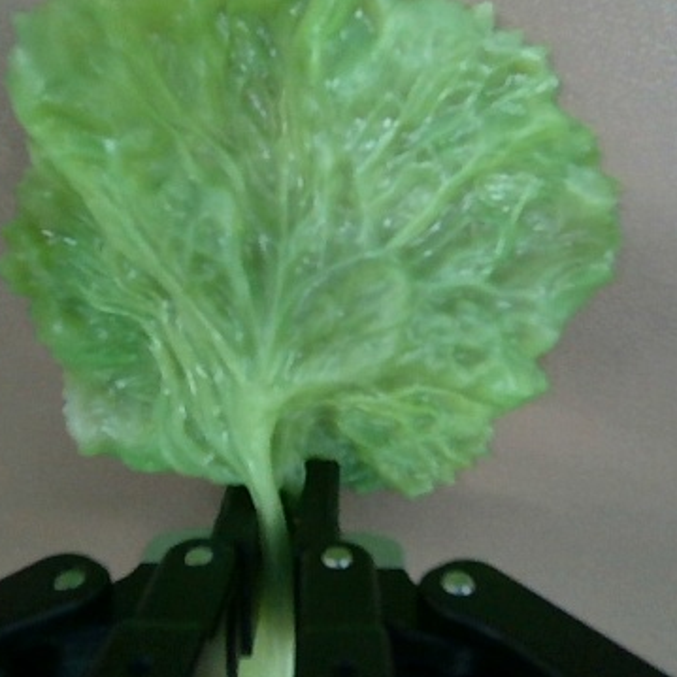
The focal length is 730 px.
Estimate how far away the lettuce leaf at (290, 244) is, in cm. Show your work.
True span ≈ 11.1 cm
Edge pixels: (7, 238), (617, 251)
Span in pixels = sqrt((617 - 7)^2 + (251 - 238)^2) = 610 px
Depth = focal length * true span / span in pixels = 730 * 11.1 / 610 = 13.3 cm
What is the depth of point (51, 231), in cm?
13.3
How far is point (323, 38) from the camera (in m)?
0.12
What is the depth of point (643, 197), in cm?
14.0
